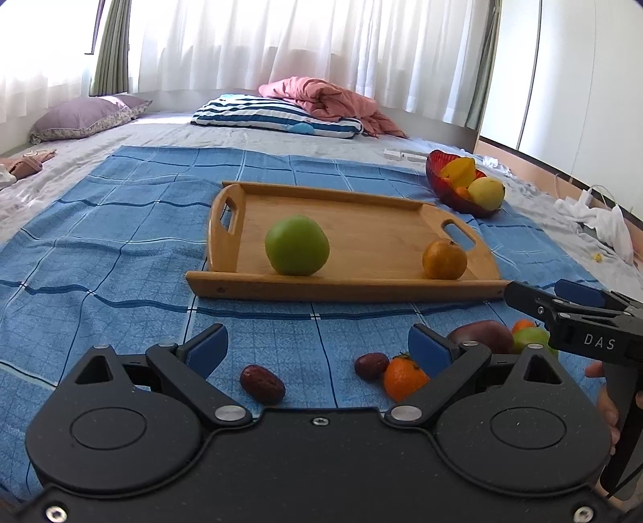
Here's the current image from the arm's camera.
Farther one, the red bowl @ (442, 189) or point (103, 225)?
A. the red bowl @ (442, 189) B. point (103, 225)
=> A
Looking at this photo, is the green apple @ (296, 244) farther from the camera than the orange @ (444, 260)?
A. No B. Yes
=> A
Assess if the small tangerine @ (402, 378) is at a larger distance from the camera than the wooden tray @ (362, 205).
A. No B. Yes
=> A
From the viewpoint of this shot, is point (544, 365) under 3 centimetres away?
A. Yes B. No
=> B
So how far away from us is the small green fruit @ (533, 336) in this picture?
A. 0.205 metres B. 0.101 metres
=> A
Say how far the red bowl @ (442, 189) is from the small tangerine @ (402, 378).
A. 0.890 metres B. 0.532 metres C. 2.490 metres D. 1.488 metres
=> B
